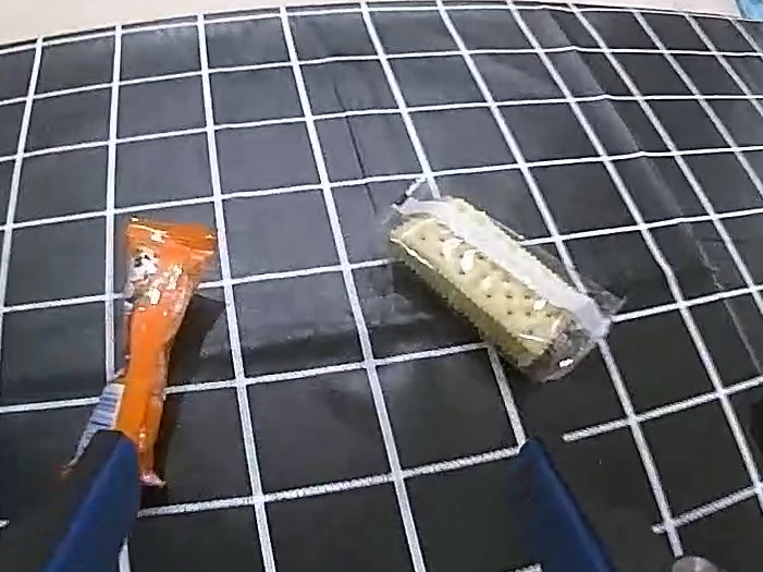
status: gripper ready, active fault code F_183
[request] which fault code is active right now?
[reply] fault code F_183
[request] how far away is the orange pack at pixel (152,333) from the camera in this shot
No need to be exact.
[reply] 225 mm
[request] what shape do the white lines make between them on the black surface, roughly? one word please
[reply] squares
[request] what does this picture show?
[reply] two packaged snack-like items, one in an orange wrapper and one in clear plastic, lie on a black surface with a white grid, with blue gripper tips at the bottom.
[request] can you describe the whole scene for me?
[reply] a black cloth or mat with white grid lines covers most of the view. an orange shiny packet lies on the left, and a clear wrapper holding pale, dotted cracker-like pieces sits right of centre. two dark blue gripper tips poke in from the bottom edge.
